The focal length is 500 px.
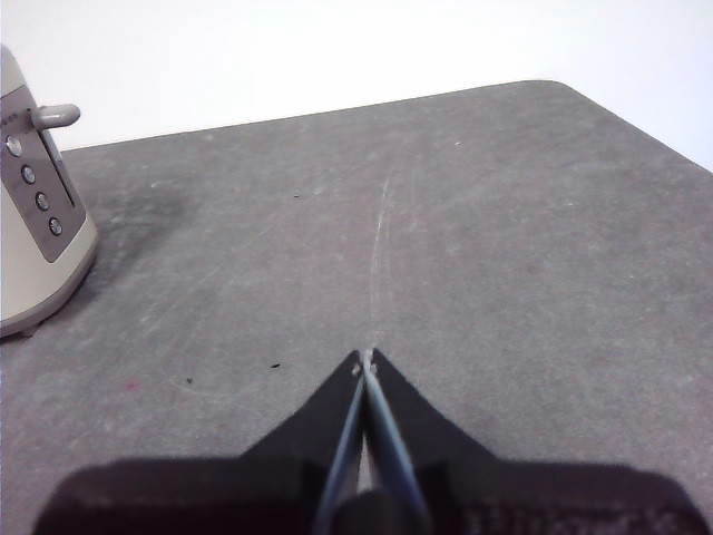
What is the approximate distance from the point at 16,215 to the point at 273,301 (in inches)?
6.96

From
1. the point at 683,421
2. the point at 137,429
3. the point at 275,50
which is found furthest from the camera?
the point at 275,50

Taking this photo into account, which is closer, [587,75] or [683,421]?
[683,421]

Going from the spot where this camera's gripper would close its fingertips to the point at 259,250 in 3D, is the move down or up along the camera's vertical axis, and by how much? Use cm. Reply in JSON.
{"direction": "up", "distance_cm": 4.3}

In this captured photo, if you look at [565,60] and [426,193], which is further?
[565,60]

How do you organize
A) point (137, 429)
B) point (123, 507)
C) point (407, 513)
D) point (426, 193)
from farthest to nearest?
point (426, 193), point (137, 429), point (407, 513), point (123, 507)

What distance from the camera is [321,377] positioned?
0.959 feet

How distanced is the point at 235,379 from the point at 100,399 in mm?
80

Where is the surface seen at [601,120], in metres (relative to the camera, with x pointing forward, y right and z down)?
(0.569, 0.265, -0.163)

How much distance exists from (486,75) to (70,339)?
620 mm

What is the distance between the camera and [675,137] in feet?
2.528

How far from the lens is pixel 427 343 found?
0.303 metres

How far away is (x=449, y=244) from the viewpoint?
0.394m

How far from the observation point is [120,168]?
64.5cm

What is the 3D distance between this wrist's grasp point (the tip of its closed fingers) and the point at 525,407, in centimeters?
16.1

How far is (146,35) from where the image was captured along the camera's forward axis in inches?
26.68

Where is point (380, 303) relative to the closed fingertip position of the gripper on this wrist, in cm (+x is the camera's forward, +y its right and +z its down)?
(21.9, 0.9, -0.4)

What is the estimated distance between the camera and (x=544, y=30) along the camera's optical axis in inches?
27.36

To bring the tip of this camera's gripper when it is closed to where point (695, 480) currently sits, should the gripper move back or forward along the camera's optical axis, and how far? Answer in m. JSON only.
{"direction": "forward", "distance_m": 0.091}

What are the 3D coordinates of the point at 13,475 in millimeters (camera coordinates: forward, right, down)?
(260, -183, 109)

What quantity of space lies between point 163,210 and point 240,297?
8.11 inches

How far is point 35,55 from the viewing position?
681 millimetres

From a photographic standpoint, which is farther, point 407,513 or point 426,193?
point 426,193

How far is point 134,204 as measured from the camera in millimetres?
540

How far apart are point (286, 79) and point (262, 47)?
0.052m

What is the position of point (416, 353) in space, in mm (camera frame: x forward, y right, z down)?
(298, 30, 52)

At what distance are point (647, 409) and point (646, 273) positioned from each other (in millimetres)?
118
